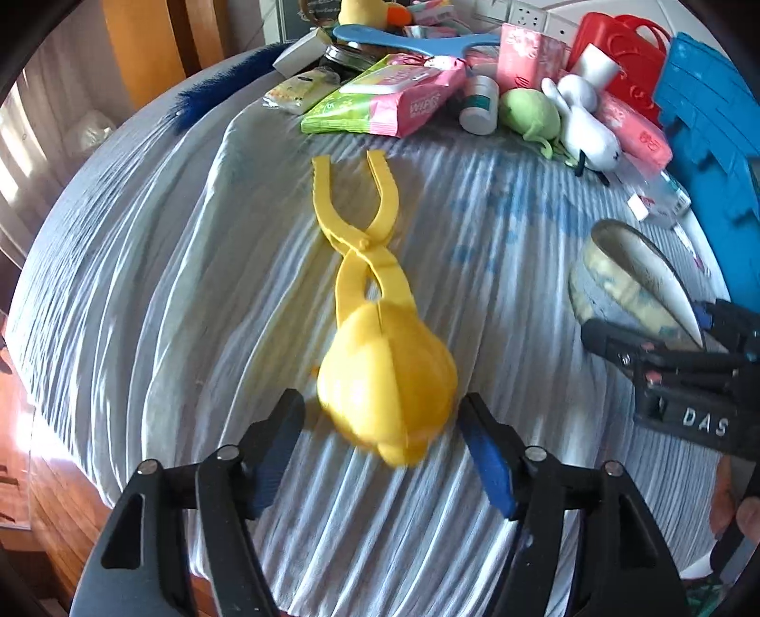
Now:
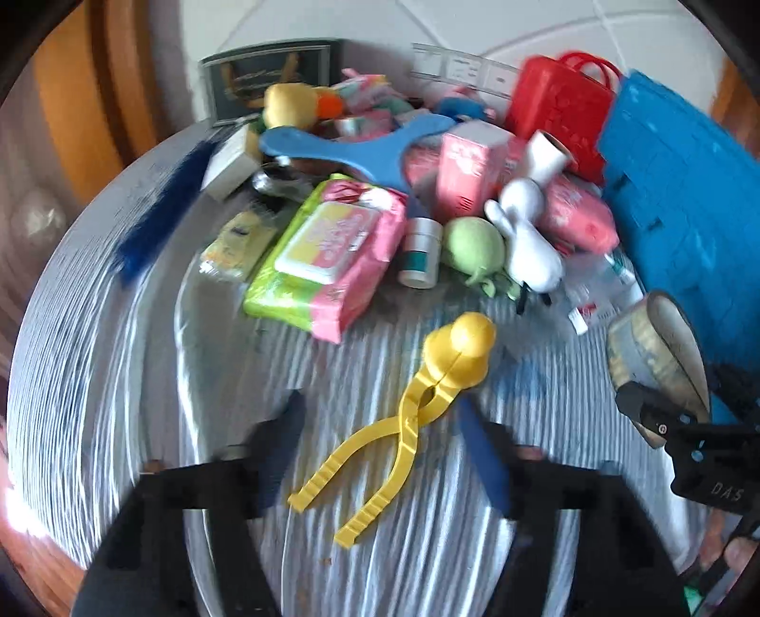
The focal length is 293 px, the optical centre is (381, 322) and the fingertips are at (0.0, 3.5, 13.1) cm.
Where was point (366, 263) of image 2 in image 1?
[428, 85]
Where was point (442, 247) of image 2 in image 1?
[501, 103]
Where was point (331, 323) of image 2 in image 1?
[389, 114]
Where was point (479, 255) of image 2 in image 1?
[536, 108]
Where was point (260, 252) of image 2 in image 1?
[322, 96]
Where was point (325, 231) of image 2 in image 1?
[389, 73]
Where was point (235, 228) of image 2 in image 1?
[300, 77]
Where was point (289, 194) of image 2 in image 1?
[356, 65]
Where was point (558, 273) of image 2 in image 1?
[614, 146]
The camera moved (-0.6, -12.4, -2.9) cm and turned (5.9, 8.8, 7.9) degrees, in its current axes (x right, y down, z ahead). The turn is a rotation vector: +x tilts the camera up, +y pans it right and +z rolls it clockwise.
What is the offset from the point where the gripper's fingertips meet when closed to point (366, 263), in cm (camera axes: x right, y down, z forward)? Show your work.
In image 1: (428, 85)
Lens distortion: too large to triangulate
Estimated depth ≈ 22.8 cm
Right of the camera = (x - centre x) × depth / focal length = (366 - 381) × 22.8 / 293 = -1.2 cm
Down from the camera = (y - centre y) × depth / focal length = (263 - 322) × 22.8 / 293 = -4.6 cm
From the fingertips = (right, down, depth) - fingertips = (-1.2, -4.6, 22.8) - (0.0, 3.5, 13.1) = (-1.2, -8.1, 9.7) cm
Would closing now pinch that exact spot? no
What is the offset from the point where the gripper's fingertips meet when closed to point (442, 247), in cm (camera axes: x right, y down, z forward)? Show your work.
In image 1: (501, 103)
Lens distortion: too large to triangulate
Estimated depth ≈ 26.5 cm
Right of the camera ≈ 5.8 cm
Down from the camera ≈ -7.1 cm
From the fingertips = (right, down, depth) - fingertips = (5.8, -7.1, 26.5) - (0.0, 3.5, 13.1) = (5.8, -10.6, 13.4) cm
Would closing now pinch that exact spot? no
